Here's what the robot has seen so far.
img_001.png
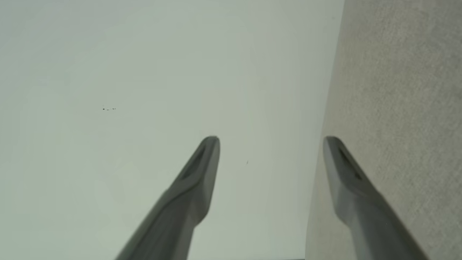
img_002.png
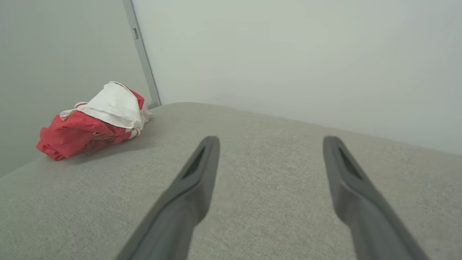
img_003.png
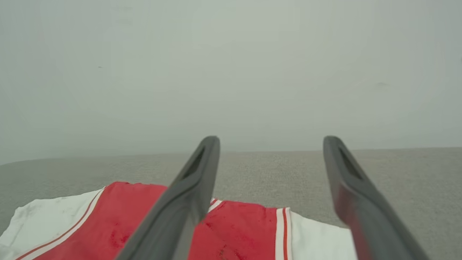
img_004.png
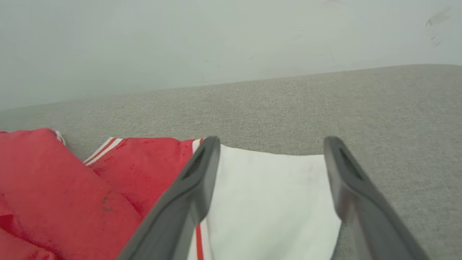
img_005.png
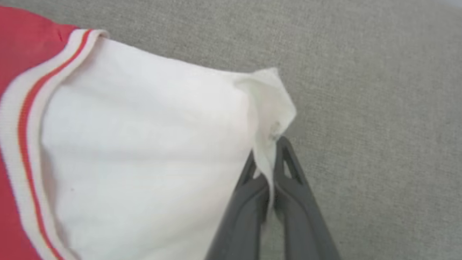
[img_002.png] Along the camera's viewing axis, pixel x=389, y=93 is 492 millimeters out.
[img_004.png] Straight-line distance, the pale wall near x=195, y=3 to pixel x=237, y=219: 426 millimeters.
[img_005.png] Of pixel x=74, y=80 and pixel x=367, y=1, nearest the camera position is pixel x=74, y=80.
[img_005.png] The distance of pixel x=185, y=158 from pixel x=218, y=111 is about 35 millimeters.
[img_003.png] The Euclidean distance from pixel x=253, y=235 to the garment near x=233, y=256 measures 38 millimeters.
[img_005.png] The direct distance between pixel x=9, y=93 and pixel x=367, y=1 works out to 268 millimeters.
